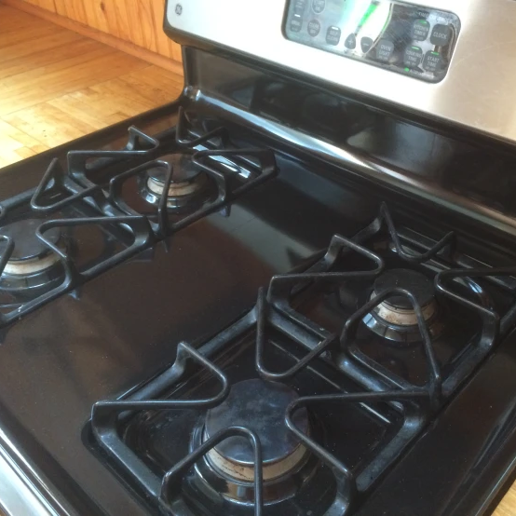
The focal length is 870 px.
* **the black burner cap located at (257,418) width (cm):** 9.2
